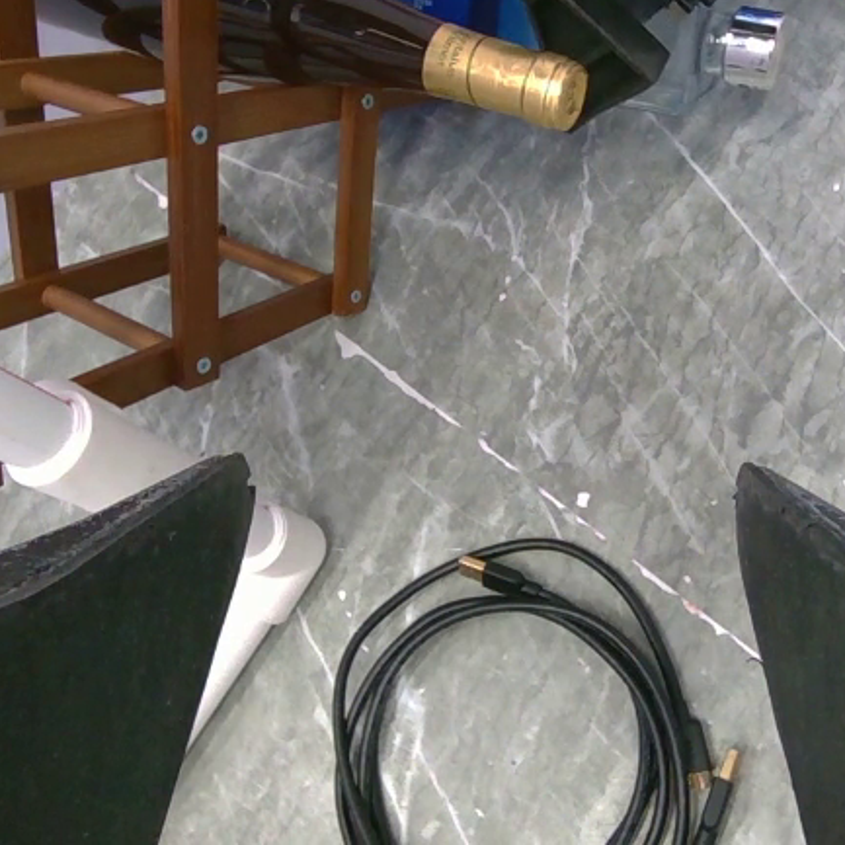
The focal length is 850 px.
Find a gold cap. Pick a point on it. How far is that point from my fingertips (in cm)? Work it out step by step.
Where the fingertips would meet: at (490, 481), depth ≈ 14.9 cm
Gold cap: at (482, 73), depth ≈ 33.8 cm
Ahead = object depth - fingertip depth = 33.8 - 14.9 = 18.9 cm
Right of the fingertips ≈ -1.1 cm
Down from the fingertips ≈ -14.1 cm
Distance = √(ahead² + right² + down²) = √(18.9² + (-1.1)² + (-14.1)²) = 23.6 cm
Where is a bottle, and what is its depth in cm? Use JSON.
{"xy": [311, 26], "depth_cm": 35.9}
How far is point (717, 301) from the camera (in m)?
0.418
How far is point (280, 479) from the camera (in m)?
0.450
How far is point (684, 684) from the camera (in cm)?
35.5
